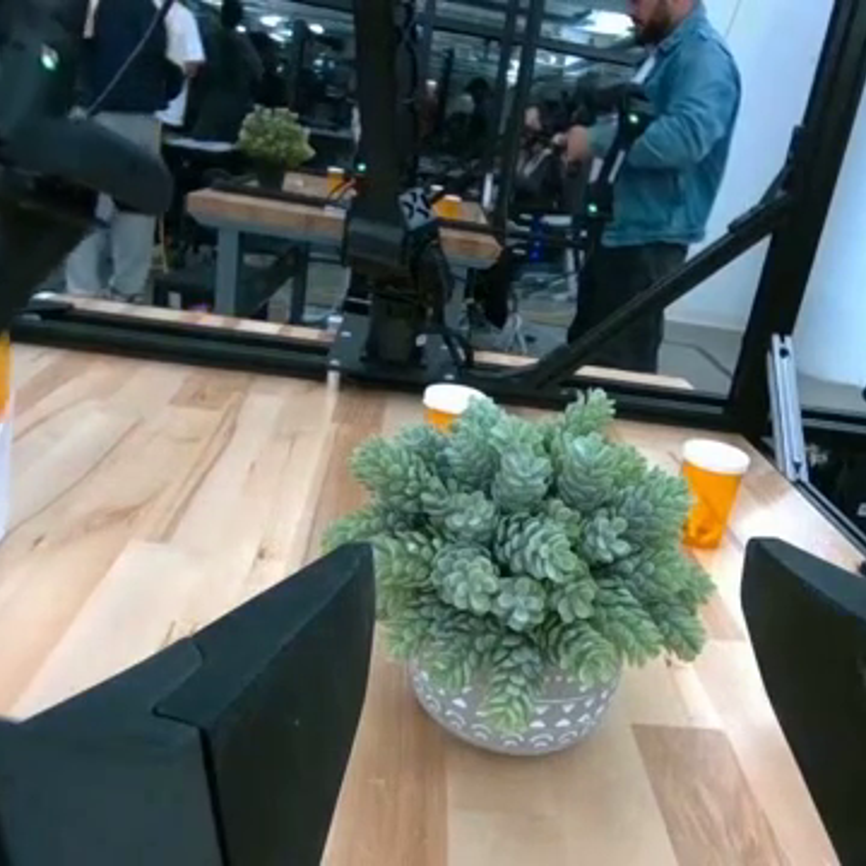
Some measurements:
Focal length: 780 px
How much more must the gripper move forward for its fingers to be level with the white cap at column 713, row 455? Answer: About 40.2 centimeters.
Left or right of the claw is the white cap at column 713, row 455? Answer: Right.
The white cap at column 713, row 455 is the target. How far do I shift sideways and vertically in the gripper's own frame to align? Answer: Right 13.6 centimeters, then down 13.6 centimeters.
